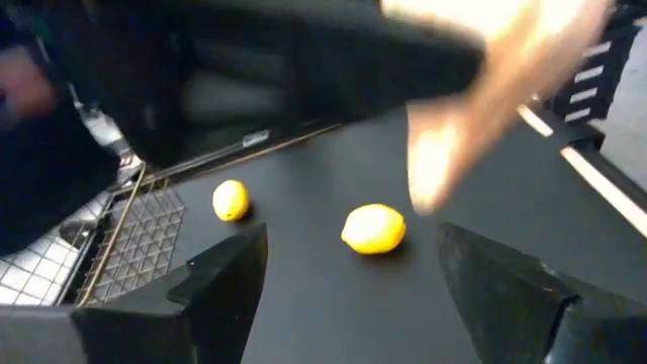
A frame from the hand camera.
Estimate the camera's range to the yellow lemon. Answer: That's 13.9 in.
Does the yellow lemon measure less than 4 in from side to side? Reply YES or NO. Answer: YES
